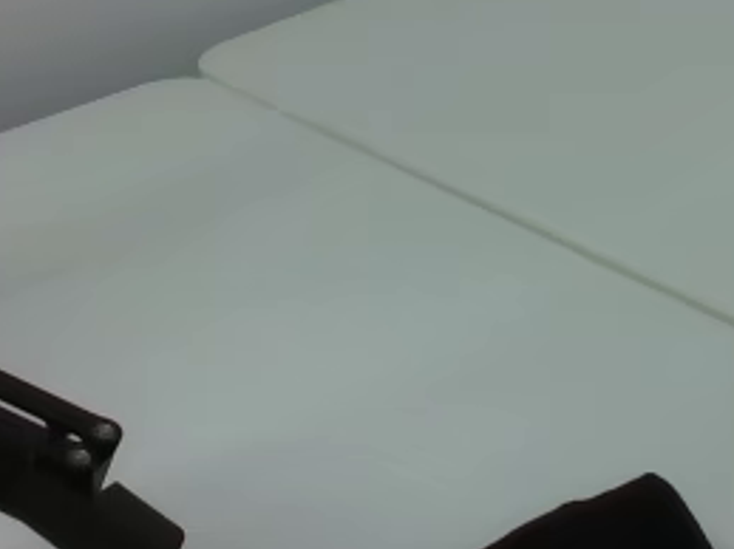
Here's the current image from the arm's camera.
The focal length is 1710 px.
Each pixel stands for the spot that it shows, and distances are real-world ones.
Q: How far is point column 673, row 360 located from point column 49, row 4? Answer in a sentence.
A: Between point column 673, row 360 and point column 49, row 4, the distance is 44.0 cm.
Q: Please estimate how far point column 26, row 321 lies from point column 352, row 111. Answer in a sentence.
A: The segment joining point column 26, row 321 and point column 352, row 111 has a length of 19.3 cm.
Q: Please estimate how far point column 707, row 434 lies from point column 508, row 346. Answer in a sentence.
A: Point column 508, row 346 lies at a distance from point column 707, row 434 of about 8.4 cm.
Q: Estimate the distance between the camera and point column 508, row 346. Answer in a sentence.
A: Along the camera's viewing axis, point column 508, row 346 is 55.5 cm out.
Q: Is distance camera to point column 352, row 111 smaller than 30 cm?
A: No
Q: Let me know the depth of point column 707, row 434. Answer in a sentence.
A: Measured from the camera, point column 707, row 434 is 49.3 cm away.
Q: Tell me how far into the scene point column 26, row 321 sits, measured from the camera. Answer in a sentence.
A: The image puts point column 26, row 321 at a depth of 62.8 cm.
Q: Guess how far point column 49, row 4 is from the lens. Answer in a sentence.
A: The distance from the camera to point column 49, row 4 is 85.6 cm.
